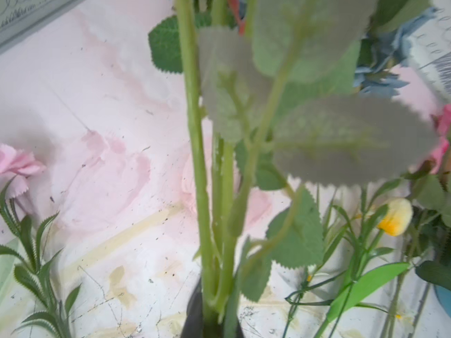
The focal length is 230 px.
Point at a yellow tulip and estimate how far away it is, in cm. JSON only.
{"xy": [393, 224], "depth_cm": 26.8}
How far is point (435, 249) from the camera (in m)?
0.308
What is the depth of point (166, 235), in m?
0.247
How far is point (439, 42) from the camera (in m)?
0.344
